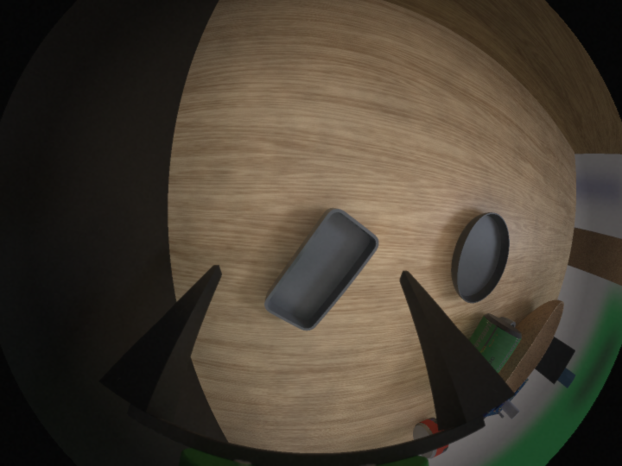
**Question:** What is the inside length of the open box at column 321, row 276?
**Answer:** 84 mm

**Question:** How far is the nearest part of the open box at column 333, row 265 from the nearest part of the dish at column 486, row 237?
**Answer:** 87 mm

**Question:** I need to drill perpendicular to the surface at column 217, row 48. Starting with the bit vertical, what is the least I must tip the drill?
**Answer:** 0 deg

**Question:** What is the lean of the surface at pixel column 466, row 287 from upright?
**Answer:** 90 deg

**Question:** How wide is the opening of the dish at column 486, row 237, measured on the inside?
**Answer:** 94 mm

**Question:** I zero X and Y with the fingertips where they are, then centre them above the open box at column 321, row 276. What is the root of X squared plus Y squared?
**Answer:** 15 mm

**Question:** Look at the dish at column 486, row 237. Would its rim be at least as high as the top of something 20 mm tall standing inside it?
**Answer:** nope

